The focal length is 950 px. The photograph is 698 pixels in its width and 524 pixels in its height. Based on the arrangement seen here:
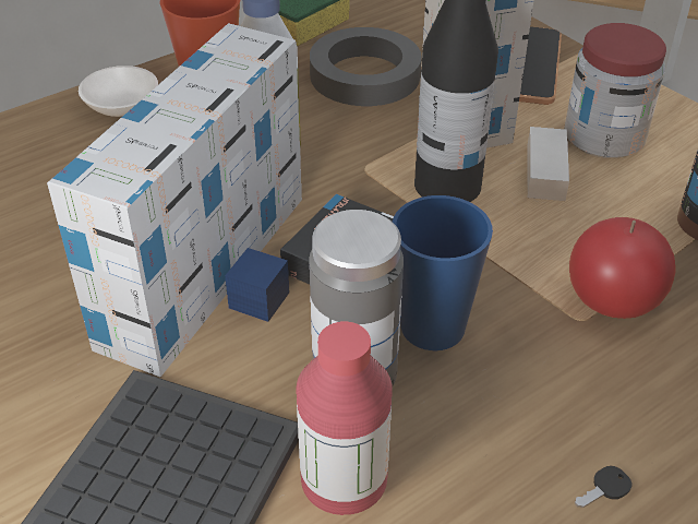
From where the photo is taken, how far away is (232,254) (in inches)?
29.10

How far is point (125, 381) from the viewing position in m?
0.668

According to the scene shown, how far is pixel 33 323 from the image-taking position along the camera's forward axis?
28.63 inches

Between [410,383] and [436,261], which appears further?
[410,383]

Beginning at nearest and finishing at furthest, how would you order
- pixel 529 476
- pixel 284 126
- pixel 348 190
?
pixel 529 476
pixel 284 126
pixel 348 190

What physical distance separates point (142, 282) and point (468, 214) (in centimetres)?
23.2

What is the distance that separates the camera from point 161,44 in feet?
8.858

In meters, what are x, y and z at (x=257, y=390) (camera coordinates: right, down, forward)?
(-0.065, 0.091, 0.680)

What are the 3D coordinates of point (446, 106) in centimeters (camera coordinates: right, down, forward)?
(7.8, -12.4, 76.2)

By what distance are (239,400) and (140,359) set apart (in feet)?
0.256

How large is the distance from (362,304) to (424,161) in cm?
24.8

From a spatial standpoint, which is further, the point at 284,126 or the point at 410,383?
the point at 284,126

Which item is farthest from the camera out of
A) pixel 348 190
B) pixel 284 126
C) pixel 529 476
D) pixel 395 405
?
pixel 348 190

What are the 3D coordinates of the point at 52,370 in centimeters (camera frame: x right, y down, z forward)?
(-21.4, 7.8, 69.3)

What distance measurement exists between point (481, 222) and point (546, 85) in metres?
0.340

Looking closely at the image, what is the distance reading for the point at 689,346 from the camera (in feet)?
2.335

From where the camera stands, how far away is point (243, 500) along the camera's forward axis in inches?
23.50

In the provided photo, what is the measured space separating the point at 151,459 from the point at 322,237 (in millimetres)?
182

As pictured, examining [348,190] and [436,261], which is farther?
[348,190]

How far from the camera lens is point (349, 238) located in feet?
1.958

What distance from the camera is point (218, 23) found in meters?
0.911

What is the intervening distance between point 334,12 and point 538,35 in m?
0.224

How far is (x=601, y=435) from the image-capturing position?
0.652 metres
